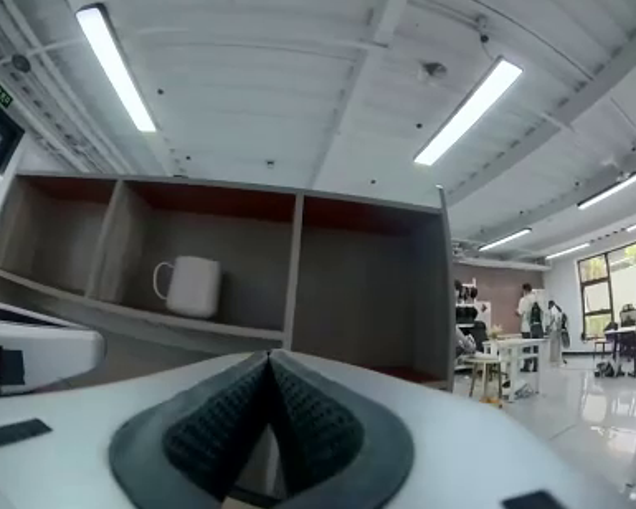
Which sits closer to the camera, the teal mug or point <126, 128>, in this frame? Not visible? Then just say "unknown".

unknown

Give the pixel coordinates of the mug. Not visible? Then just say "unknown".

<190, 286>

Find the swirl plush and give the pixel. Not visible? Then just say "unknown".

unknown

